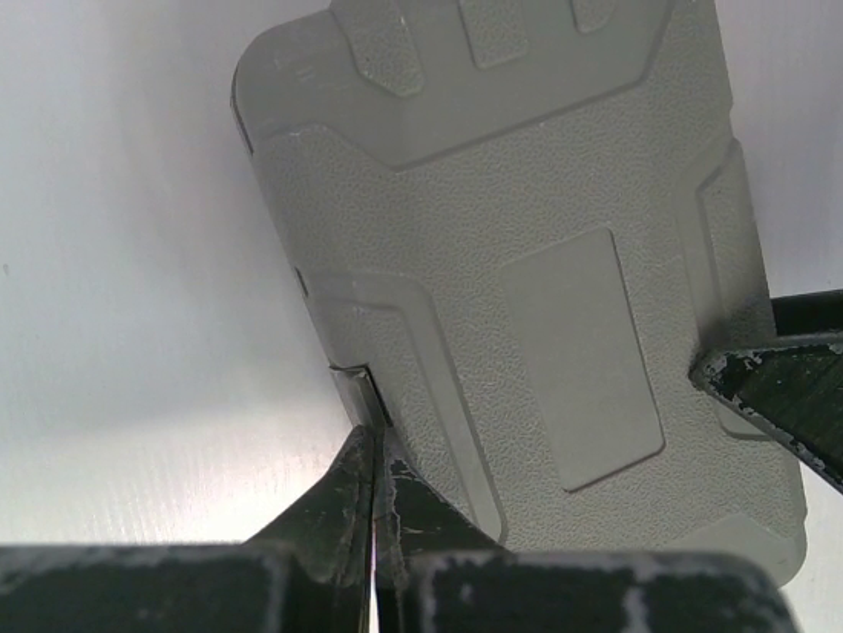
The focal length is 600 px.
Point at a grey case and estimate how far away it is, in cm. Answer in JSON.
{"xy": [505, 184], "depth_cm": 14.0}
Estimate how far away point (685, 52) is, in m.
0.145
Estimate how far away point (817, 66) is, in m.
0.198
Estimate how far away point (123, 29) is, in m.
0.157
